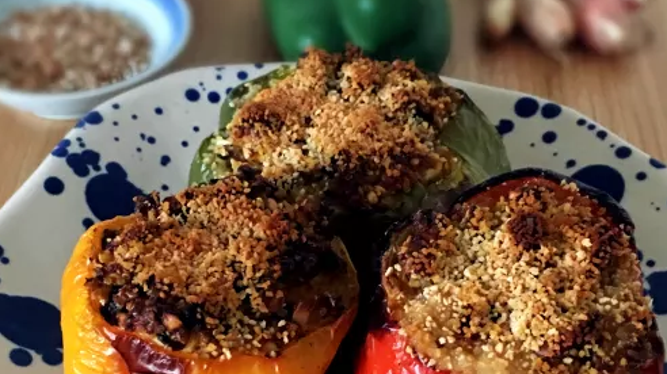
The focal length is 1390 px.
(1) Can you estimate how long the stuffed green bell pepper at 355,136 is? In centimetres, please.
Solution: Roughly 9.2 cm.
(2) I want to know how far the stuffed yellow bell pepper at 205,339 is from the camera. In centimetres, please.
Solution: Roughly 37.2 cm.
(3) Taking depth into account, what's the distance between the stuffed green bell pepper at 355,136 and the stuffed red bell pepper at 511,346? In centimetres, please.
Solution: Roughly 8.9 cm.
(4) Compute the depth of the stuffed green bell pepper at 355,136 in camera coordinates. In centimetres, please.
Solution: Roughly 42.4 cm.
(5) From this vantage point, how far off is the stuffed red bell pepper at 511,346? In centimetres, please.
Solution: Roughly 37.0 cm.
